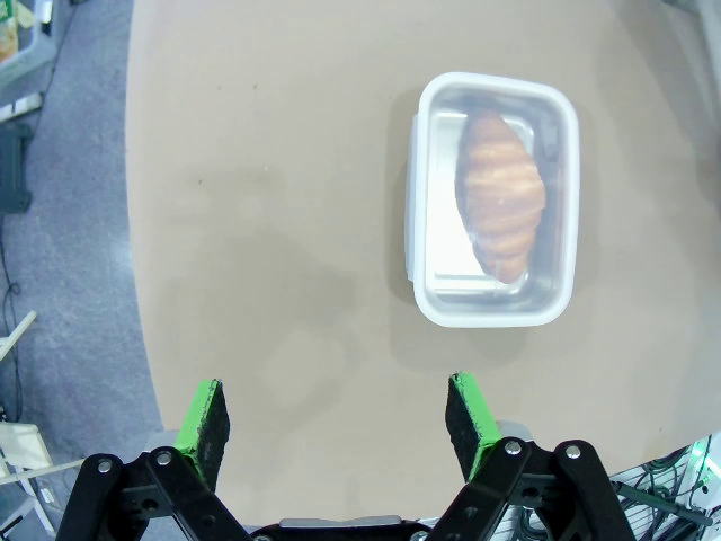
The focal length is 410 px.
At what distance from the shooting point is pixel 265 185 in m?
0.342

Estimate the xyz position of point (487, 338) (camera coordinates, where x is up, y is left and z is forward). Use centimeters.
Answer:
(-5.6, -12.8, 36.9)

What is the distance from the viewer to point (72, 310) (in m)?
1.289

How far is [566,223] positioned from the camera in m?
0.333

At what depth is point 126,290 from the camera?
127.8 centimetres

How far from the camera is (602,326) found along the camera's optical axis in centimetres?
37.0

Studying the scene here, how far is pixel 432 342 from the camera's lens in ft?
1.213

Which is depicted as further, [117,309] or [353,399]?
[117,309]

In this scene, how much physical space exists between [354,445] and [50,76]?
1.667 m

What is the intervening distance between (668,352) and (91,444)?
189.3 cm

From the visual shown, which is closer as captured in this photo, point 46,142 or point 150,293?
point 150,293

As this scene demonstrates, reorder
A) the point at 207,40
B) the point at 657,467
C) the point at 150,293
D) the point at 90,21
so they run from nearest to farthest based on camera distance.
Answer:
the point at 207,40 < the point at 150,293 < the point at 657,467 < the point at 90,21

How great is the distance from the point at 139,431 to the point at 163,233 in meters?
1.373

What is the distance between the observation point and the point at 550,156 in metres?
0.338

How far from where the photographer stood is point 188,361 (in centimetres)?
37.1

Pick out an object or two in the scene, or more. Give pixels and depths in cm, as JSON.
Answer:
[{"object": "croissant", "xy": [500, 194], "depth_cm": 34.2}]

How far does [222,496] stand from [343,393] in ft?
0.646

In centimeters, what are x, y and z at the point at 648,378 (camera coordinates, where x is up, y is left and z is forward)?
(-11.7, -35.0, 38.5)
